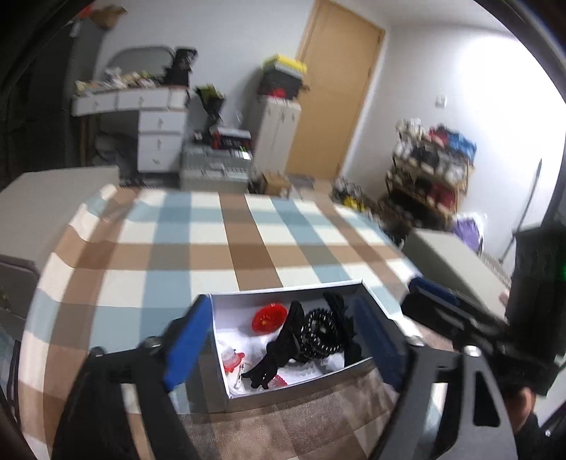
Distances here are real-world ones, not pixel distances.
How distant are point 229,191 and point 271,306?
4.251 ft

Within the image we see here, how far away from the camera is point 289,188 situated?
58.85 inches

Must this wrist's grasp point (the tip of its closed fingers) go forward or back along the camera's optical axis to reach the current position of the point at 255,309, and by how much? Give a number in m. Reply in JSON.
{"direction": "forward", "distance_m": 0.086}

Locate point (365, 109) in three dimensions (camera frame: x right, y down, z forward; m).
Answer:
(0.939, -1.514, 2.028)

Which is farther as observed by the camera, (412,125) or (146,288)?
(412,125)

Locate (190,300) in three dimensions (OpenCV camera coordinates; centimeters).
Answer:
(-11.4, 7.1, 24.2)

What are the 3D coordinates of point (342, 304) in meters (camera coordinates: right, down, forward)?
(0.066, 0.070, 0.233)

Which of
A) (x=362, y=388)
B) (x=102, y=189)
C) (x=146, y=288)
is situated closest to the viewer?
(x=362, y=388)

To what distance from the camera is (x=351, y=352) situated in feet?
0.641

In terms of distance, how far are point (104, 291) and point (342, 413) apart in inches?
12.22

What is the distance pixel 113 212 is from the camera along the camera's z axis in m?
0.319

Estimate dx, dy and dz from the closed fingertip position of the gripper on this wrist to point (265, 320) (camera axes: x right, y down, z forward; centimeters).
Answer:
(-1.8, 4.7, 8.8)

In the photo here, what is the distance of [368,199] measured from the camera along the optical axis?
2.029 m

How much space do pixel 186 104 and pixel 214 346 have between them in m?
1.689

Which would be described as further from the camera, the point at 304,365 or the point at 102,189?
the point at 102,189

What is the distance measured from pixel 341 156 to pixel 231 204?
2245mm

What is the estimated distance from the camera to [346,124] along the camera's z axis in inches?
83.04

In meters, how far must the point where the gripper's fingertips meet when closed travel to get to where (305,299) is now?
0.113

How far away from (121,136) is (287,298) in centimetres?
193.4

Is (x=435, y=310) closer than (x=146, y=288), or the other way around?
(x=435, y=310)

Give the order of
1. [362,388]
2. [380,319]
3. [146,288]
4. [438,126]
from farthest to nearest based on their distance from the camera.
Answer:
[438,126] > [146,288] > [362,388] > [380,319]

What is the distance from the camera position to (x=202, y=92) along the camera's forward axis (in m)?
1.312

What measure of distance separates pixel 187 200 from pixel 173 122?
3.894 feet

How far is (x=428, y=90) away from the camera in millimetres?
1281

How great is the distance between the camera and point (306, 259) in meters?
0.374

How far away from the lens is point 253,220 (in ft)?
1.421

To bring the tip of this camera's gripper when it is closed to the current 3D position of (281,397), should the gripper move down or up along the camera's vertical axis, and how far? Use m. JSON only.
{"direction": "down", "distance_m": 0.096}
